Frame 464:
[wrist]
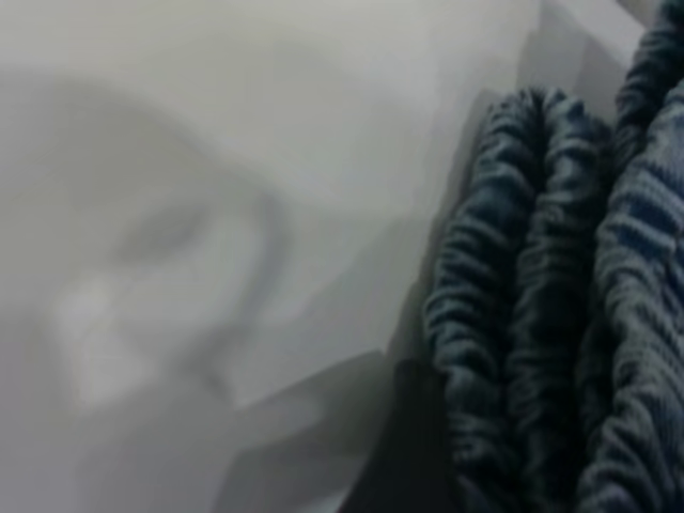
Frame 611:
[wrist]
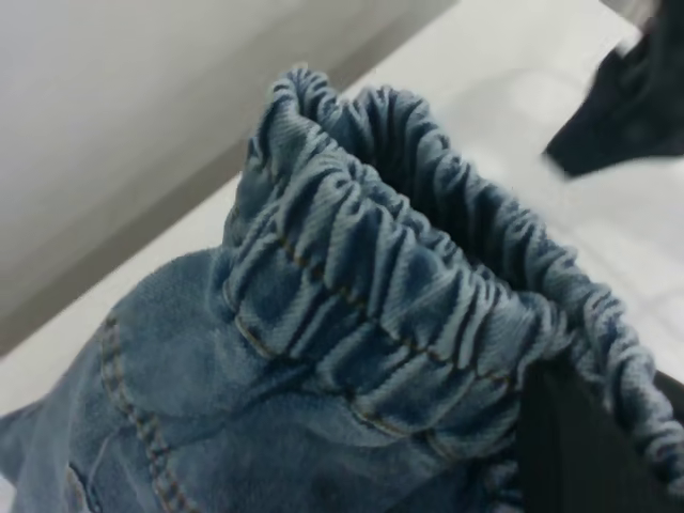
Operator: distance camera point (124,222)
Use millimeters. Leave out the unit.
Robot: 476
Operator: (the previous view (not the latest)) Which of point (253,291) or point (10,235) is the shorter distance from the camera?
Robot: point (10,235)
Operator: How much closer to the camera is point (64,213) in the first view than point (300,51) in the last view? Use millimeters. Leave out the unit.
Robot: 434
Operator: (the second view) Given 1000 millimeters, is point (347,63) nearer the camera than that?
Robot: Yep
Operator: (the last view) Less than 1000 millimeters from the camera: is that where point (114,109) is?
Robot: Yep
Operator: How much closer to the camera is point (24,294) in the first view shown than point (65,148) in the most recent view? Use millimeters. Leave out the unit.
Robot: 318
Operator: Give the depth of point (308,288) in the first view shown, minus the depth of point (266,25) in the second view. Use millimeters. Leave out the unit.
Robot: -369
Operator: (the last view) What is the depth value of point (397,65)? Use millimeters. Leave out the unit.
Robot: 477
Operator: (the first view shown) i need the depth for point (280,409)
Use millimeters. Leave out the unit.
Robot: 107
